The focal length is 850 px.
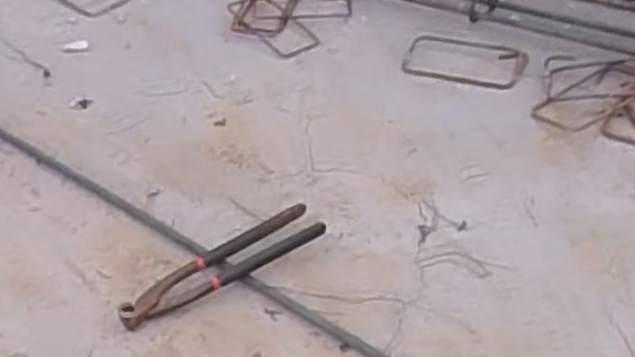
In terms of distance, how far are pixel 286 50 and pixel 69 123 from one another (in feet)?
1.087

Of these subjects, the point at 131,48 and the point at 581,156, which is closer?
the point at 581,156

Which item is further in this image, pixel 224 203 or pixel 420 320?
pixel 224 203

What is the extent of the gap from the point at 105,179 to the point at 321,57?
382 mm

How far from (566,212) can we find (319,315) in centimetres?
30.5

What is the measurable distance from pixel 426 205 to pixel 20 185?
0.496 m

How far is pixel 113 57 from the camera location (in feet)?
4.207

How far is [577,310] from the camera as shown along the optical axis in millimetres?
818

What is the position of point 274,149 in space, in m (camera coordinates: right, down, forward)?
(-0.054, -0.036, 1.063)

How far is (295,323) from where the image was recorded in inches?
32.76

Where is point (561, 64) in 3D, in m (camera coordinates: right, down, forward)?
(0.324, -0.150, 1.140)

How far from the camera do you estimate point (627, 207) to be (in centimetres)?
93.4

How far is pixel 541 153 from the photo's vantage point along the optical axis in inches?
40.47

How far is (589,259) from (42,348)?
55.5cm

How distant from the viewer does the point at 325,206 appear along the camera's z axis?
38.25 inches

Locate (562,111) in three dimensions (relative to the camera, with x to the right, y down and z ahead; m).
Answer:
(0.308, -0.084, 1.075)

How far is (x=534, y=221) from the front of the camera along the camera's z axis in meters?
0.929

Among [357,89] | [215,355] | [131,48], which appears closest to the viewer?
[215,355]

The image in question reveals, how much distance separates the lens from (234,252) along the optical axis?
90.1cm

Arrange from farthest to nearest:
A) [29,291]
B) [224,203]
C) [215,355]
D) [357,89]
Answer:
1. [357,89]
2. [224,203]
3. [29,291]
4. [215,355]

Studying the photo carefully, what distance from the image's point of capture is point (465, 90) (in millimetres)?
1143

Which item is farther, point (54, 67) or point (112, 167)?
point (54, 67)

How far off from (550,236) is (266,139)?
1.232 feet
